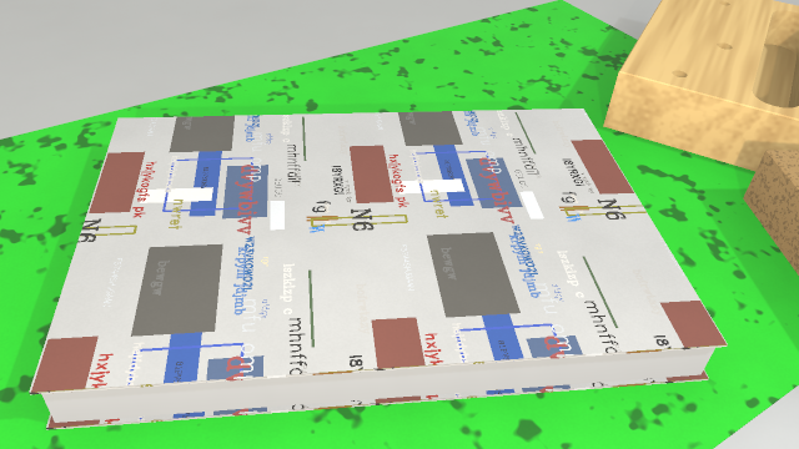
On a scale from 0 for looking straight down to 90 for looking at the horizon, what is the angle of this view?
49 degrees.
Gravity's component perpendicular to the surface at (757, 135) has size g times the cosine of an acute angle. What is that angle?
90 degrees.
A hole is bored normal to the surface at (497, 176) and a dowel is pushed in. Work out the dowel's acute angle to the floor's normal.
0 degrees.
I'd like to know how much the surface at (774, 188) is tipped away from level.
90 degrees.
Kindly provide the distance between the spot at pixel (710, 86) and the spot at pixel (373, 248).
18 cm.
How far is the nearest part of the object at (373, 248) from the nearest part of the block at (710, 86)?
2 cm.
